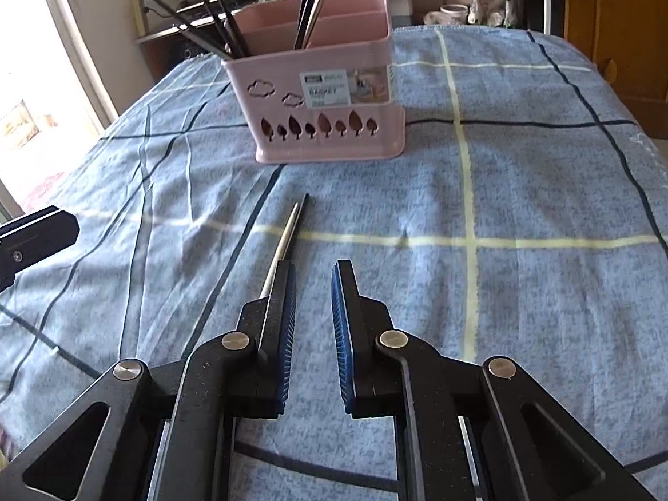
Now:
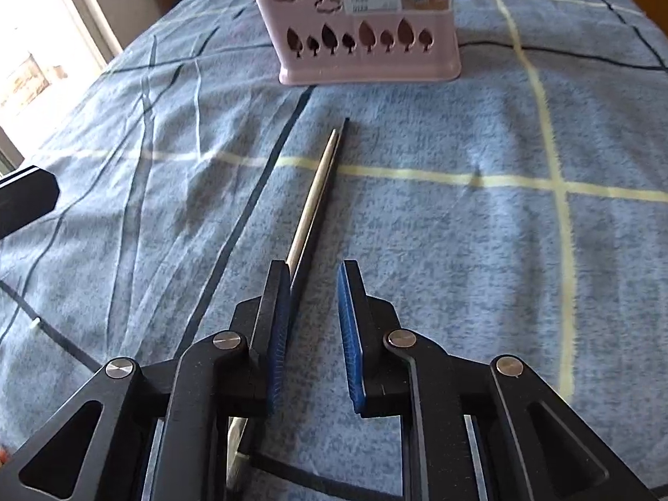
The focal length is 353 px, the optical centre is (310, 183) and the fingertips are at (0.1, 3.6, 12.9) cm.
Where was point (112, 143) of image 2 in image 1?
[116, 205]
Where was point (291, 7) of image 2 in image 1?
[263, 101]
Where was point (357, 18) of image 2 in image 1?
[315, 110]
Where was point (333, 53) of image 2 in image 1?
[298, 138]
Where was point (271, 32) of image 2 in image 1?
[248, 120]
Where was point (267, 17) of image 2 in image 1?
[245, 108]
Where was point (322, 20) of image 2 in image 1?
[288, 112]
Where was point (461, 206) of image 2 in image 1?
[389, 261]
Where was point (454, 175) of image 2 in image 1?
[386, 238]
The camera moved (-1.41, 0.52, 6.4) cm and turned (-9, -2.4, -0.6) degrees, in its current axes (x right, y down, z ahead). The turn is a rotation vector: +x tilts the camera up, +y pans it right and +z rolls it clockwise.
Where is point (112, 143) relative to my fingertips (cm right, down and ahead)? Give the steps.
In image 1: (116, 205)
Lens distortion: significant, but it mostly cancels in the depth
With the camera's turn undone = (116, 205) rotated by (9, 2.4, 0.6) degrees = (134, 148)
Parallax in x = 134 - 112 = 22 px
Pixels from centre = 134 - 310 = -176 px
Depth = (focal length * move right - pixels from centre * move ahead) / parallax = (353 * (-1.41) - (-176) * 6.4) / 22 = (-497.73 - (-1126.4)) / 22 = 628.67 / 22 = 28.6 cm
Right of the camera: about -18.1 cm
Down from the camera: about -3.7 cm
Offset = (right, down, depth) - fingertips = (-18.1, -3.7, 28.6) - (0.1, 3.6, 12.9) = (-18.2, -7.3, 15.7) cm
Would closing now pinch that exact spot? no
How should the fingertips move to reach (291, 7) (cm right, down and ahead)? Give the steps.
In image 1: (263, 101)
Lens distortion: too large to triangulate
Depth by eye: about 22.9 cm
Right of the camera: about -1.3 cm
Down from the camera: about -12.6 cm
Offset = (right, down, depth) - fingertips = (-1.3, -12.6, 22.9) - (0.1, 3.6, 12.9) = (-1.4, -16.2, 10.0) cm
Would closing now pinch that exact spot? no
